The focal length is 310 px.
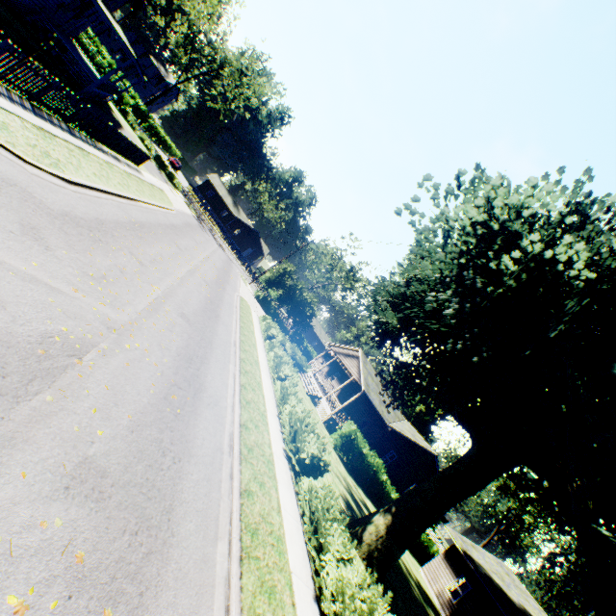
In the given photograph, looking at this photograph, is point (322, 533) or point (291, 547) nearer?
point (291, 547)

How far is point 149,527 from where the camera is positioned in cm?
458

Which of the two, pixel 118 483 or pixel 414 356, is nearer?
pixel 118 483

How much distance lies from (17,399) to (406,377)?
52.3 ft

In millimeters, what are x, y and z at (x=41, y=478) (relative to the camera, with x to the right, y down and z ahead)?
(-3164, 2031, 3662)

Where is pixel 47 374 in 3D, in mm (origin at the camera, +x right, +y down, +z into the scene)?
(-3916, 1006, 4633)

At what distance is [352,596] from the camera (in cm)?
711

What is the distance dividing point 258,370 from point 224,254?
93.5 ft

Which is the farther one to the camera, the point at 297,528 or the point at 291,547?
the point at 297,528

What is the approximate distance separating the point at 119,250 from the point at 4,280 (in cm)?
544

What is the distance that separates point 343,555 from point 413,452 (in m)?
23.7

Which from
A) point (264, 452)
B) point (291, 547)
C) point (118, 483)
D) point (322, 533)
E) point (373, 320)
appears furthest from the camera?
point (373, 320)

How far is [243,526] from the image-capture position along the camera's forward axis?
6.55m

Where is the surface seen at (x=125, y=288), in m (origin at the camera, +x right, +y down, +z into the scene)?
(-5.17, -0.56, 8.73)

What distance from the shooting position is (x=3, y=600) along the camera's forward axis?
2750 mm

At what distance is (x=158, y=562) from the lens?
14.3 feet

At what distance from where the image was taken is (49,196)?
26.5 feet

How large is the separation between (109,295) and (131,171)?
15.5m

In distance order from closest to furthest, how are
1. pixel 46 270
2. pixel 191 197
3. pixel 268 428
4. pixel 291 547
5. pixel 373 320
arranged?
pixel 46 270 → pixel 291 547 → pixel 268 428 → pixel 373 320 → pixel 191 197

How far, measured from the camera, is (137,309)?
28.1 feet

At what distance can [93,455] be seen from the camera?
448 cm

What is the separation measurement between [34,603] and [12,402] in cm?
221

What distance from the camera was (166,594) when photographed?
416 cm
